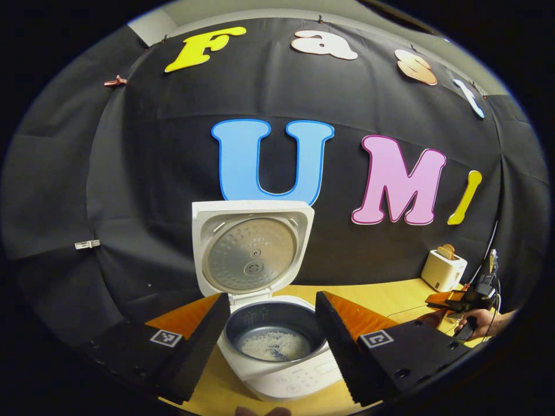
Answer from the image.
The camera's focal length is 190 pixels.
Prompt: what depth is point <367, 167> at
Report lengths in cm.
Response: Roughly 48.8 centimeters

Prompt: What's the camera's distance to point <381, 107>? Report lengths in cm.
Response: Roughly 42.5 centimeters

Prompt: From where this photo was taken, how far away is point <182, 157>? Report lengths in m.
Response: Roughly 0.501 meters

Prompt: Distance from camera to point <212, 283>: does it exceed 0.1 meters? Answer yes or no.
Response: Yes

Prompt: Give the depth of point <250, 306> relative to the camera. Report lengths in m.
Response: Roughly 0.364 meters

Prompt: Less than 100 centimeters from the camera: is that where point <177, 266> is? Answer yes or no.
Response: Yes

